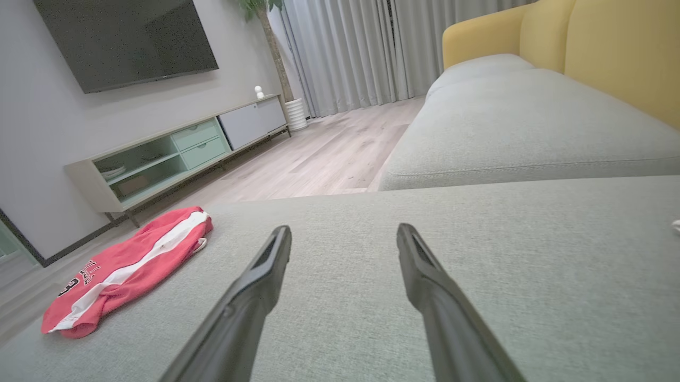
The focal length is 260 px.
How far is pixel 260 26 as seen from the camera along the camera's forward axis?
3127 millimetres

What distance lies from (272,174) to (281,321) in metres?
1.843

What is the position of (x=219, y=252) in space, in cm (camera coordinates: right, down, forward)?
(-17.1, 5.7, 36.5)

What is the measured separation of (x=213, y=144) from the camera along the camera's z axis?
7.182ft

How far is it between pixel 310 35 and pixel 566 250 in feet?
13.311

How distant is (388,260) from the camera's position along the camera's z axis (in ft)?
0.837

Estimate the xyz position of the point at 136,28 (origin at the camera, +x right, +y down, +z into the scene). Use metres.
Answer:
(-1.541, -1.382, 1.879)

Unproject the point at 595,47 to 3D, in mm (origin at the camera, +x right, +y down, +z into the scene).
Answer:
(848, -548, 815)

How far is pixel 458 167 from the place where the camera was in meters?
0.515

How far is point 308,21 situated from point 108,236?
3334mm

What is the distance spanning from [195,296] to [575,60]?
149.5 cm

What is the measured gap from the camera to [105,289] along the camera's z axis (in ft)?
1.066

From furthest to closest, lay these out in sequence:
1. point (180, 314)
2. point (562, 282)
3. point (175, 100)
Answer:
point (175, 100)
point (180, 314)
point (562, 282)

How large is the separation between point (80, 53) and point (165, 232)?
6.978 ft

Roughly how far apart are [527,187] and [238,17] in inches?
140.64

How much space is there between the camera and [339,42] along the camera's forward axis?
336.8cm

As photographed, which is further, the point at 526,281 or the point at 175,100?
the point at 175,100

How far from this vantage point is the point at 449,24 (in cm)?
287.7

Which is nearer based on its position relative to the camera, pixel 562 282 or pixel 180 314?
pixel 562 282

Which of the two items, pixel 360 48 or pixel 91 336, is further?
pixel 360 48

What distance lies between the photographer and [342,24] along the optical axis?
3.252m

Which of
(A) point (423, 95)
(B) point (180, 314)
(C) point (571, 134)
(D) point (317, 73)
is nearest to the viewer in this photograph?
(B) point (180, 314)

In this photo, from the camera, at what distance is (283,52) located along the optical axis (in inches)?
136.73
